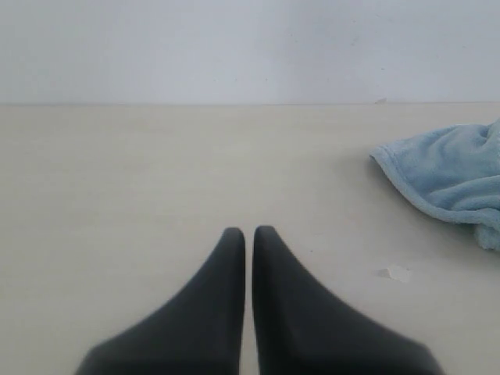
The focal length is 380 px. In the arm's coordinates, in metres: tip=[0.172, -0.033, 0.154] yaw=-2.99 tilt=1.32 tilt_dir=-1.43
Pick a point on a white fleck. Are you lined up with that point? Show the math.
White fleck: pixel (397, 273)
Going straight down, the gripper lands: below the image
Offset right in the image ≈ 0.148 m
Offset up in the image ≈ 0.161 m
Image right, in the arm's axes = (cos(yaw), sin(yaw)) = (cos(-2.99), sin(-2.99)) = (-0.989, -0.151)
Image up, in the arm's axes = (-sin(yaw), cos(yaw)) = (0.151, -0.989)
Move = offset right × image right + offset up × image up = 0.148 × (-0.989, -0.151) + 0.161 × (0.151, -0.989) = (-0.122, -0.182) m
New position = tip + move = (0.172, -0.033) + (-0.122, -0.182) = (0.050, -0.215) m
Length of the move = √((-0.122)² + (-0.182)²) = 0.219 m
Lined up (within 0.02 m)? 0.219 ≥ 0.02, so no
